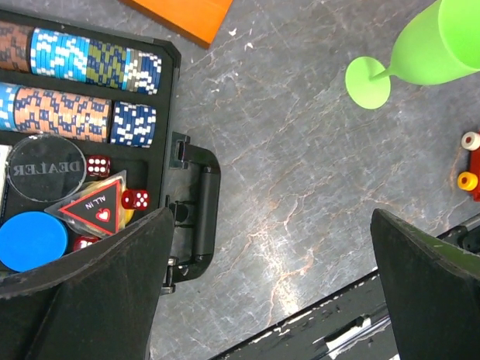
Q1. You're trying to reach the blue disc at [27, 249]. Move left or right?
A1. Left, I think.

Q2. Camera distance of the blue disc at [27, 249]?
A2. Roughly 27.1 centimeters from the viewpoint.

